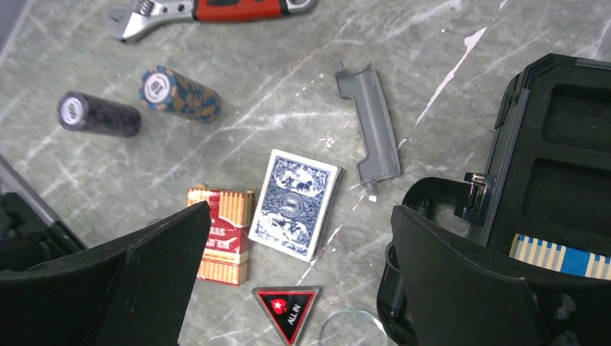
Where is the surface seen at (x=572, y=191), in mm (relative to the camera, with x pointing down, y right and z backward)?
(14, 184, -218)

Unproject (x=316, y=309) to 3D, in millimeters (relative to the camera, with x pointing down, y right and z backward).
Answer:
(132, 5, -299)

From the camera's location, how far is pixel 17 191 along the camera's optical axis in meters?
0.409

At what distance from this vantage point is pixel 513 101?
0.223 metres

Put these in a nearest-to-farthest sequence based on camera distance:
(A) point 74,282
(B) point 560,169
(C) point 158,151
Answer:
(A) point 74,282 → (B) point 560,169 → (C) point 158,151

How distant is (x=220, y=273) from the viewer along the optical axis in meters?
0.305

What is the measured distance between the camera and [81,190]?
385 mm

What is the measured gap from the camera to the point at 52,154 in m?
0.400

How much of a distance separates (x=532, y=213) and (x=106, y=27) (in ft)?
1.602

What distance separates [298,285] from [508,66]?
0.271 metres

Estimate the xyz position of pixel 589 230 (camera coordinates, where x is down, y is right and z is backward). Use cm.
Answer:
(4.0, 19.1, -21.3)

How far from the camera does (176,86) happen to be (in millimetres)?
274

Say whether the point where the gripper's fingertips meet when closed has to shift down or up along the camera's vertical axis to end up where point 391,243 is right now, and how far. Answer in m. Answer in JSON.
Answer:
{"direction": "down", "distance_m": 0.042}

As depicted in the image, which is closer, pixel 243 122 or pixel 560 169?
pixel 560 169

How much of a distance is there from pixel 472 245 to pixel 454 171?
0.634ft

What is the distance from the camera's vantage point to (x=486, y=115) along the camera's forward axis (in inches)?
10.42

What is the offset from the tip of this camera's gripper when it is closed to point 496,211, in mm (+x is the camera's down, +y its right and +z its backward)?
(9, 133, -63)

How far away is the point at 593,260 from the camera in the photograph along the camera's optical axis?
190mm

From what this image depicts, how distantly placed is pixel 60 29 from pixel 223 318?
0.420 metres

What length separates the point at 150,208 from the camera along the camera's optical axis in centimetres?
35.5

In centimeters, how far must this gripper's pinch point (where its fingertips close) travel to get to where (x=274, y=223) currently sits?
15.0

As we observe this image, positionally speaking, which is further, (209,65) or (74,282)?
(209,65)

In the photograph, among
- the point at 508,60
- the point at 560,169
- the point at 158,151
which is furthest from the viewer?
the point at 158,151

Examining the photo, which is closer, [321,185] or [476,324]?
[476,324]

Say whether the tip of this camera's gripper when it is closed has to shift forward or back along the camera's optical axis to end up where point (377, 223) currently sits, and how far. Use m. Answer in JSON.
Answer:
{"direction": "forward", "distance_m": 0.137}

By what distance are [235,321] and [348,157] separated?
205 mm

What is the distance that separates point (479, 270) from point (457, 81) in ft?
0.789
